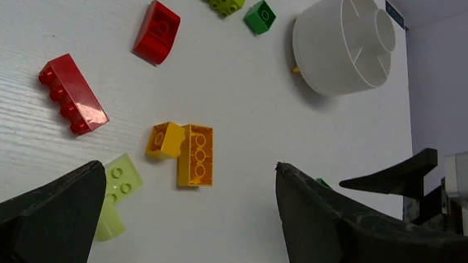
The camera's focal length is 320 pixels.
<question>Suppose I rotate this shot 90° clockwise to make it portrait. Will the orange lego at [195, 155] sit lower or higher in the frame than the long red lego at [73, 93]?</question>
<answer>lower</answer>
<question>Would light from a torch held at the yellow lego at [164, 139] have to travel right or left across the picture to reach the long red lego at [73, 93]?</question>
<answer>left</answer>
